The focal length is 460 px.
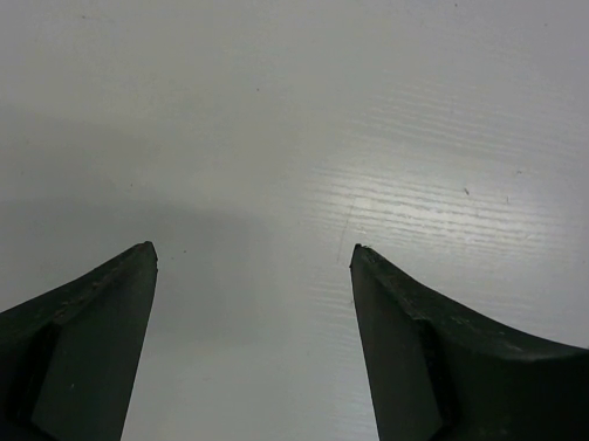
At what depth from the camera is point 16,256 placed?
0.251m

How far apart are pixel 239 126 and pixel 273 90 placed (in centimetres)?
2.8

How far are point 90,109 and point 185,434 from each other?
0.635 feet

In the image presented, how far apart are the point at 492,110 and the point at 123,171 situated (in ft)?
0.710

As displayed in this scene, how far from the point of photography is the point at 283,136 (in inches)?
10.25

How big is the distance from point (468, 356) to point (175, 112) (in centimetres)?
22.4

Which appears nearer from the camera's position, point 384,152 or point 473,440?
point 473,440

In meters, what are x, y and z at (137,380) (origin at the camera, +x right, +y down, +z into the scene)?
(-0.090, 0.092, 0.262)

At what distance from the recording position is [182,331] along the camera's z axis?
0.262 metres

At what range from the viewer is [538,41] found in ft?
0.888

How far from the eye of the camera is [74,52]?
24.6 cm

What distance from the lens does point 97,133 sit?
9.84 inches

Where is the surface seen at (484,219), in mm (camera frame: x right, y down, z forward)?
(111, -1, 275)

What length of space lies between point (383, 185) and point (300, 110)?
65mm

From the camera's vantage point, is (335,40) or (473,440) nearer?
(473,440)

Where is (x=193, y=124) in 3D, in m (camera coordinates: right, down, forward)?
(-0.057, -0.054, 0.255)

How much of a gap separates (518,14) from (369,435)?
263mm

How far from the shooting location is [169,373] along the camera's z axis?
0.864 ft

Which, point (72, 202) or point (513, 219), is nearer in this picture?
point (72, 202)

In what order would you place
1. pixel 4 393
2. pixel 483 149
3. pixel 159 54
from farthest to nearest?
1. pixel 483 149
2. pixel 159 54
3. pixel 4 393

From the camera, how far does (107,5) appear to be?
24.6 cm

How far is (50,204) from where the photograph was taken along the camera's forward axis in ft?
0.821

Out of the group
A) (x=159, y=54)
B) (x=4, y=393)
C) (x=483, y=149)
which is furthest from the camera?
(x=483, y=149)
